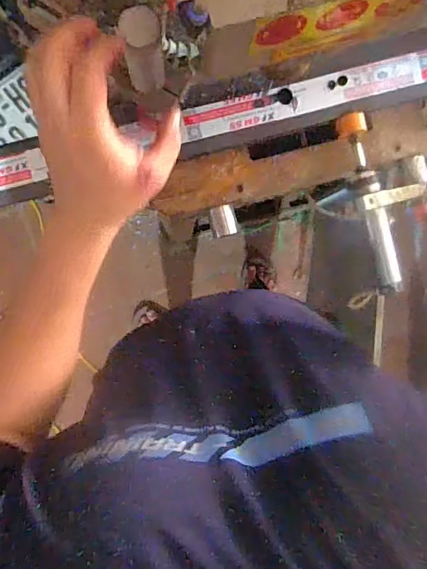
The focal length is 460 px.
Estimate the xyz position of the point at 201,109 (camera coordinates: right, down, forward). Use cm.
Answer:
(-1.7, -24.9, 65.0)

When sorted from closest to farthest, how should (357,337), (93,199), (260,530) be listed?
(260,530) < (93,199) < (357,337)

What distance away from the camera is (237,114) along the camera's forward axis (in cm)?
64.2

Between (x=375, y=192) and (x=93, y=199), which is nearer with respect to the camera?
(x=93, y=199)

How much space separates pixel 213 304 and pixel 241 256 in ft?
3.453

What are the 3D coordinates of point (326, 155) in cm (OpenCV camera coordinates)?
(17.5, -20.0, 70.7)

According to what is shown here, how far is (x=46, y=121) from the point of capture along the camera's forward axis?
14.01 inches

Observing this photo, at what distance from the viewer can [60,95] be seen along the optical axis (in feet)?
1.125

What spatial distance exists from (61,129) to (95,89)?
0.135 ft

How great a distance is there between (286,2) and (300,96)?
340mm

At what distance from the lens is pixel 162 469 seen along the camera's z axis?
0.264 m

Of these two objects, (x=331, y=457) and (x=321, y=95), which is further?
(x=321, y=95)

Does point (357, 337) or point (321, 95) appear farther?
point (357, 337)

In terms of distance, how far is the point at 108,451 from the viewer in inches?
11.00

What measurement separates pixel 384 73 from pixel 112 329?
0.548 m

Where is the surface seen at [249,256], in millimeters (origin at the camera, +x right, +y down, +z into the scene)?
(120, -92, 1518)

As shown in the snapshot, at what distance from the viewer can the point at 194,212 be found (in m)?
0.706

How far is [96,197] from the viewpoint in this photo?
1.240ft

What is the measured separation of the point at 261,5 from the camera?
318 millimetres

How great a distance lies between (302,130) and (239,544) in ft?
1.912

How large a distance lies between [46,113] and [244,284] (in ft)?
3.979

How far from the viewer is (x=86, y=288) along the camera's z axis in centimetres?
42.8

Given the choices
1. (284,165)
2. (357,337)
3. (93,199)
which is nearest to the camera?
(93,199)
